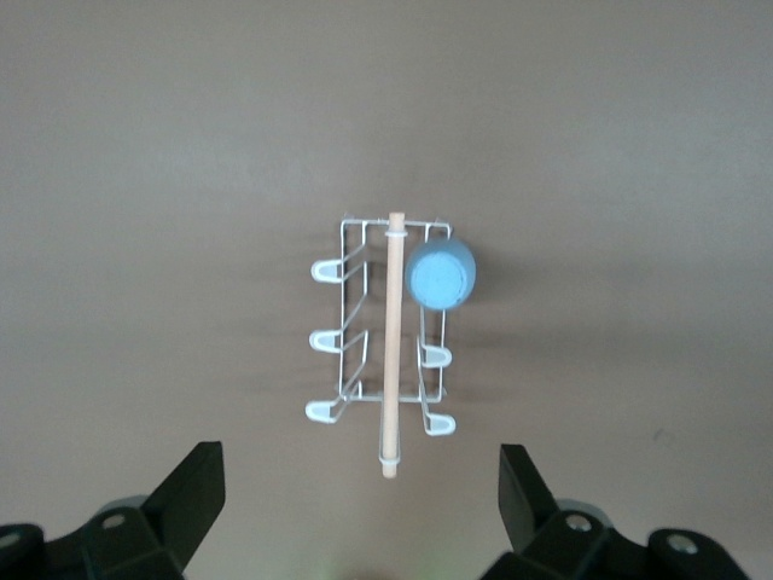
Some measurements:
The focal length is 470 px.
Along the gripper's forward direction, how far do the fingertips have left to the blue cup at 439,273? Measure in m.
It's 0.269 m.
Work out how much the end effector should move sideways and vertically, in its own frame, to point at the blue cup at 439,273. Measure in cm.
The gripper should go 5.4 cm to the right and 5.8 cm up.
